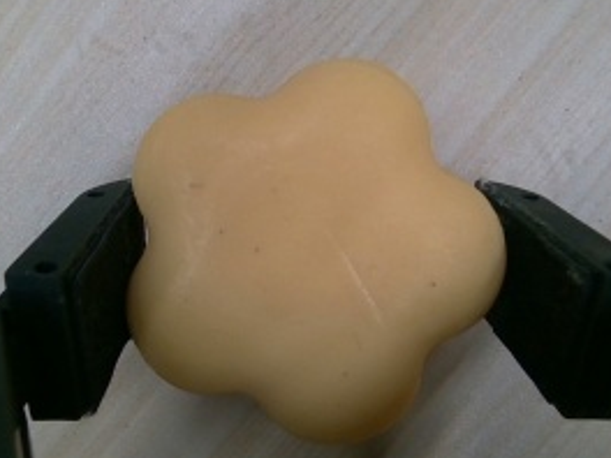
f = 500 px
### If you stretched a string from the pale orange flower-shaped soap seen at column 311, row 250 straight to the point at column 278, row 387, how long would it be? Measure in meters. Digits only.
0.020

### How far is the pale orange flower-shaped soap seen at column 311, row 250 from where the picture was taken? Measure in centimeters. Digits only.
7.5

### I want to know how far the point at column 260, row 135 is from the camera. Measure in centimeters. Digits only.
7.8

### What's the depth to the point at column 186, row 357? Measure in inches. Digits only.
2.9

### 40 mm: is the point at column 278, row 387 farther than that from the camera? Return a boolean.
true

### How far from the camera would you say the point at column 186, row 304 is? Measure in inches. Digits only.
2.9

